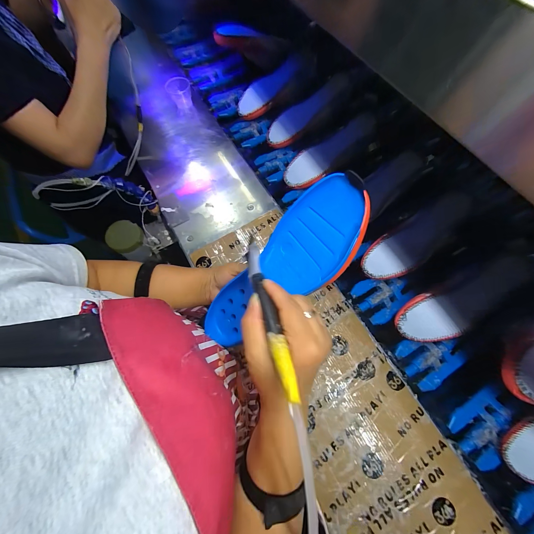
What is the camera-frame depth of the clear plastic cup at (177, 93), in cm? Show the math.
Opposite edges: (176, 76), (182, 114)
True size parallel to the image plane ~ 10.1 cm
Apparent size = sqrt((182 - 176)**2 + (114 - 76)**2) = 38 px
Focal length ~ 230 px
Depth = focal length * true size / apparent size = 230 * 10.1 / 38 = 61.1 cm
